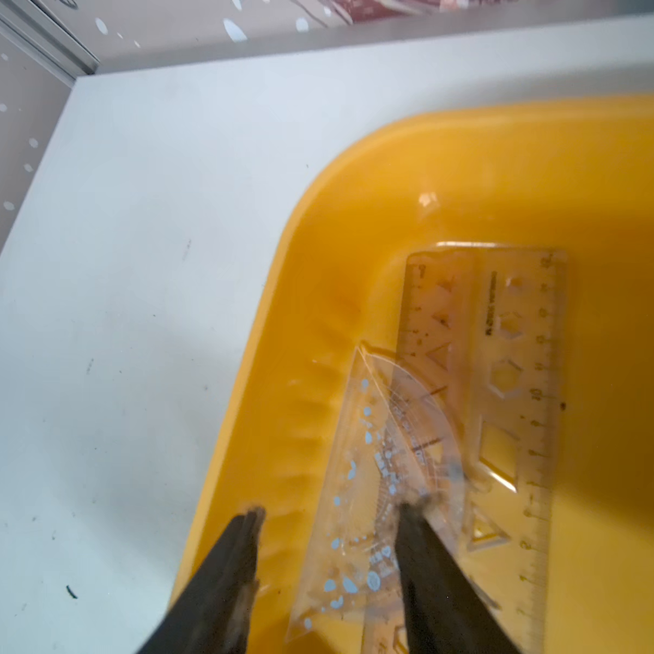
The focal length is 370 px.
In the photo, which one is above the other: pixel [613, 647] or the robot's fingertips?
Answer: The robot's fingertips.
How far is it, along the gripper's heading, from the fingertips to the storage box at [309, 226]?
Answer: 2.9 inches.
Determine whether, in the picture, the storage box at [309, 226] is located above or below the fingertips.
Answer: Above.
